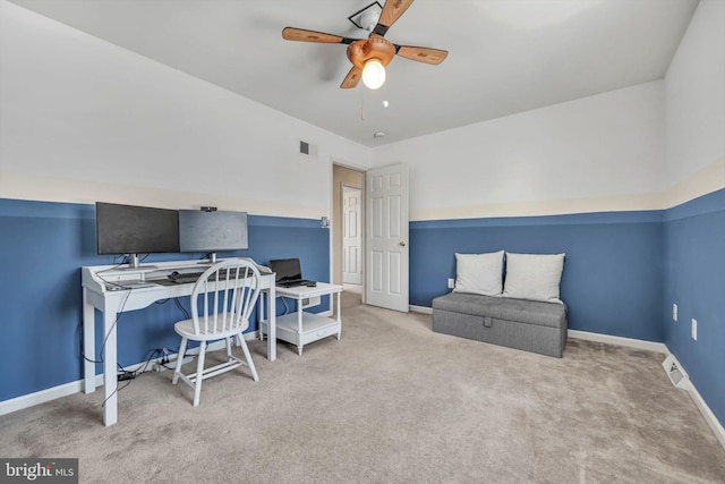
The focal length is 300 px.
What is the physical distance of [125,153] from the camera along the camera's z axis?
7.80 ft

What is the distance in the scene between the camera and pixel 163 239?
239cm

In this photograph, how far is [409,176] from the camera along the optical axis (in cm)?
450

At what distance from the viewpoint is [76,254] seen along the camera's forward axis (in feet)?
6.99

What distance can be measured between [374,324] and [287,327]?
124 centimetres

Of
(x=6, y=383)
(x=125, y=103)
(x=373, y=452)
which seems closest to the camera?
(x=373, y=452)

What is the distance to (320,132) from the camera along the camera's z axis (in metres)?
4.00

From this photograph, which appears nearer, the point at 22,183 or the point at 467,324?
the point at 22,183

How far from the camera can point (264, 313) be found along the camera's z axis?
3326mm

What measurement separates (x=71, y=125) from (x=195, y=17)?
1.18m

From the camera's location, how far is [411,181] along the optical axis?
4.52m

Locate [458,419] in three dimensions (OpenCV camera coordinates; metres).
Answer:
(0.58, 1.08, 1.80)

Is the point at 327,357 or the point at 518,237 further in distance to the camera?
the point at 518,237

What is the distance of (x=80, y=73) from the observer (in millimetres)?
2172

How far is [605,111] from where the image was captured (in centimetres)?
307

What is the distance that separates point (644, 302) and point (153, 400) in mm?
4314

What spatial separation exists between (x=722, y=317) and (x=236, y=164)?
383 centimetres

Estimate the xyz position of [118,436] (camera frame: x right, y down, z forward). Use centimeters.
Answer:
(-136, 108, 165)

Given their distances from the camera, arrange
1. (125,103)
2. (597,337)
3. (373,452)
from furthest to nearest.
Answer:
1. (597,337)
2. (125,103)
3. (373,452)

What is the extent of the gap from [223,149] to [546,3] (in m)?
2.85

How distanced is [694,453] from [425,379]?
1.45 m

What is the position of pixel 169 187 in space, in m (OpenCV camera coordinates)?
(-1.70, -0.48, 2.62)

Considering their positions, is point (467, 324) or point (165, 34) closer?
point (165, 34)
